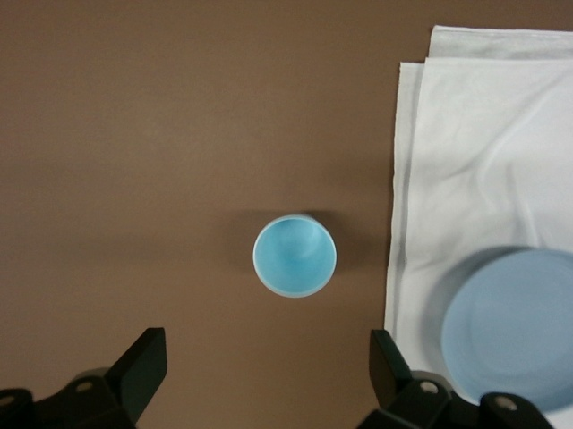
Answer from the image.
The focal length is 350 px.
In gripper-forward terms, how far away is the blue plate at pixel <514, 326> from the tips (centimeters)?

22.4 cm

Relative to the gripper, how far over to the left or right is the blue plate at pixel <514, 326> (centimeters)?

right: 26.8 cm

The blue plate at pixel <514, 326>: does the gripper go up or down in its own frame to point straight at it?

down

